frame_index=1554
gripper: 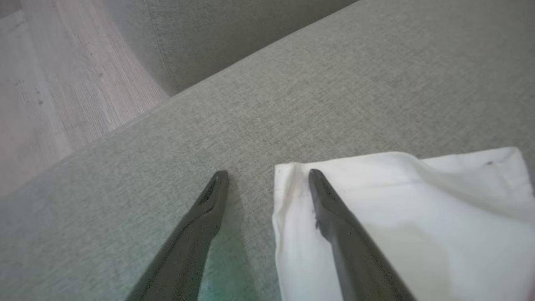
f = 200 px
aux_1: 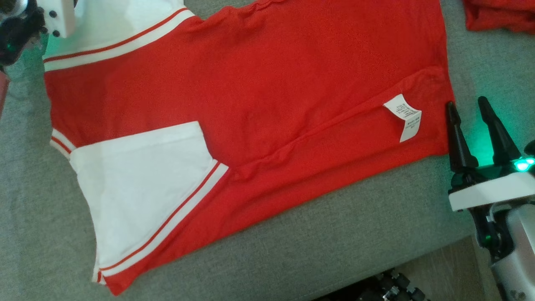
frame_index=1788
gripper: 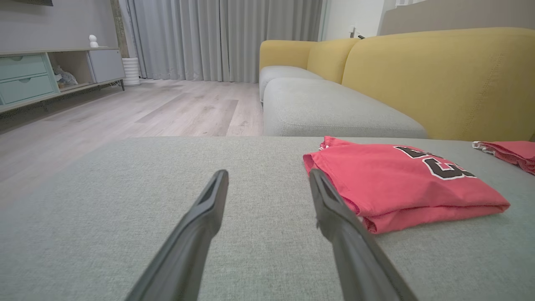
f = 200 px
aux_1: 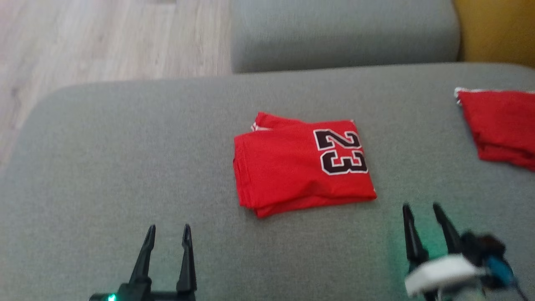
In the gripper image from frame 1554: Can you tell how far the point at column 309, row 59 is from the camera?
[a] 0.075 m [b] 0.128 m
[b]
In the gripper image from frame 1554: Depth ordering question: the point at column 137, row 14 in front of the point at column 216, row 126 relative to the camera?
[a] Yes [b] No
[b]
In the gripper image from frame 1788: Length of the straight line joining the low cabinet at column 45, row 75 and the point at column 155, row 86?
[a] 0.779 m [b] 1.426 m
[b]
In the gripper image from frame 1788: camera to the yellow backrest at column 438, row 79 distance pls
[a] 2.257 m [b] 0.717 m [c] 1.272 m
[b]
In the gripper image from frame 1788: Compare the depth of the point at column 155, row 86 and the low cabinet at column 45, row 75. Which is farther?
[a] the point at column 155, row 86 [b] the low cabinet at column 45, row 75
[a]
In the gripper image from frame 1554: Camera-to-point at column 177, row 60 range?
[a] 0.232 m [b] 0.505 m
[a]
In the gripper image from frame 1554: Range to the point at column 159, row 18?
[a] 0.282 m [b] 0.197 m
[b]
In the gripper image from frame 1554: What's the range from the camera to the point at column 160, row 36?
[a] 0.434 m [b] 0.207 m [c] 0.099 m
[b]
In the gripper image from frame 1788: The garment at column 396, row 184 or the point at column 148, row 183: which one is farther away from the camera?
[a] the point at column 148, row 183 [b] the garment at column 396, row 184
[a]
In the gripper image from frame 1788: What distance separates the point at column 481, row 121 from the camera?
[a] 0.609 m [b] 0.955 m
[a]
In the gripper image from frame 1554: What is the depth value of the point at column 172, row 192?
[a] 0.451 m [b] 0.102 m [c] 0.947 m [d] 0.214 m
[b]
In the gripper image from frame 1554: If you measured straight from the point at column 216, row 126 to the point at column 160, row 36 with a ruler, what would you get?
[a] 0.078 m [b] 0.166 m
[b]
